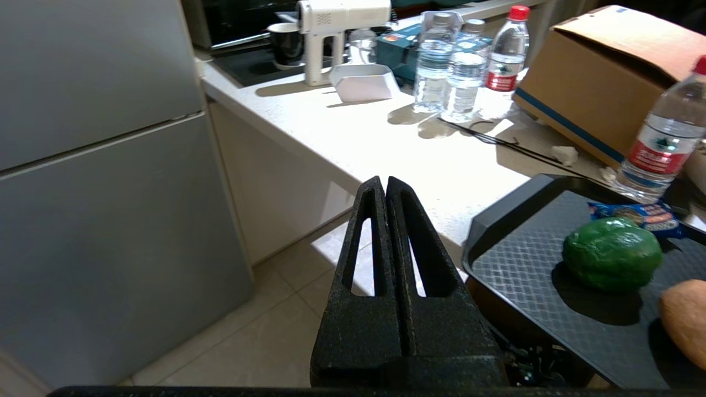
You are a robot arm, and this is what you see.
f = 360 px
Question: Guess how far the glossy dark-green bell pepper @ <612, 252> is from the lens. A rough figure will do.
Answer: 40 cm

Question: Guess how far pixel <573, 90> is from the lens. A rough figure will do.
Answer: 60 cm

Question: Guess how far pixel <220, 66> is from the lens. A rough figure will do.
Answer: 96 cm

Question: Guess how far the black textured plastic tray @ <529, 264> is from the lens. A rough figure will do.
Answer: 45 cm

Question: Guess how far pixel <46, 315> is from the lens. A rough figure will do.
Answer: 86 cm

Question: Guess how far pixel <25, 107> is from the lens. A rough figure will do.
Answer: 66 cm

